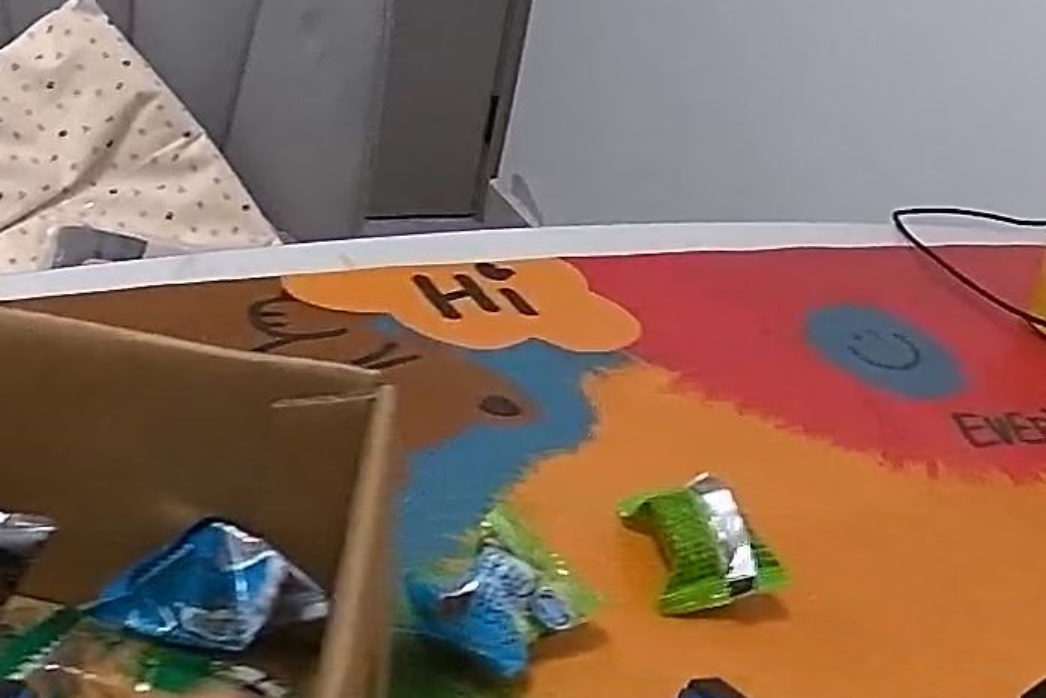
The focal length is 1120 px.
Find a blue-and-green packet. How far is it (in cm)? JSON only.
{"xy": [494, 605], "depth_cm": 32.6}
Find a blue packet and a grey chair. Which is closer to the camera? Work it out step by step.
Blue packet: pixel (209, 590), depth ~ 27.8 cm
Grey chair: pixel (134, 27), depth ~ 100.9 cm
Comparison: 27.8 < 100.9
Answer: blue packet
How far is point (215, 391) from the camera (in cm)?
28.0
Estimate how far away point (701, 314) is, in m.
0.548
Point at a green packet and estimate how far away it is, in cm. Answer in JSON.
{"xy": [704, 545], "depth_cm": 36.3}
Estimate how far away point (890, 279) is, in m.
0.621
